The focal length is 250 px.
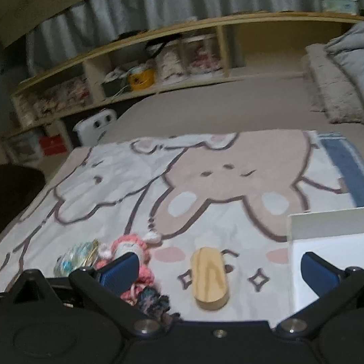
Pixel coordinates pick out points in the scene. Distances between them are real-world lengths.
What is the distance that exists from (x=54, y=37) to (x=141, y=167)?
148.0 cm

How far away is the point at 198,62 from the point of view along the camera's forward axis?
1132 mm

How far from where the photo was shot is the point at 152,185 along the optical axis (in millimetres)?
537

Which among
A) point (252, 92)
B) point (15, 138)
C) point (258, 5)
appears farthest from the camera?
point (15, 138)

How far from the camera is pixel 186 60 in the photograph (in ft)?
3.79

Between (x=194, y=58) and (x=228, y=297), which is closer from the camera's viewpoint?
(x=228, y=297)

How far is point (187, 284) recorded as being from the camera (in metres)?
0.33

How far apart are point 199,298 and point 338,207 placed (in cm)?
26.3

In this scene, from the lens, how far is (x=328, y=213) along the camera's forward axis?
0.29m

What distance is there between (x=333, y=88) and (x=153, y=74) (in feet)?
2.95

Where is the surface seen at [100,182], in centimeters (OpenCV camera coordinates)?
(-20.3, -0.1, 60.0)

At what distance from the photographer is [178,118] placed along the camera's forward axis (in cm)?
84.8

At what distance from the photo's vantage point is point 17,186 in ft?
3.53

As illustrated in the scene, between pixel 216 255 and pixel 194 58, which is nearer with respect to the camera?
pixel 216 255

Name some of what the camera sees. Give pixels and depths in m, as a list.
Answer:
- long wooden shelf (183, 57): 1.149 m
- wooden block (210, 278): 0.306 m
- pillow (331, 83): 0.653 m

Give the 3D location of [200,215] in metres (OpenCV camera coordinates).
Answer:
(0.032, 0.058, 0.431)

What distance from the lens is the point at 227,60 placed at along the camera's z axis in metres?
1.03

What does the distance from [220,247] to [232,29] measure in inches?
47.56
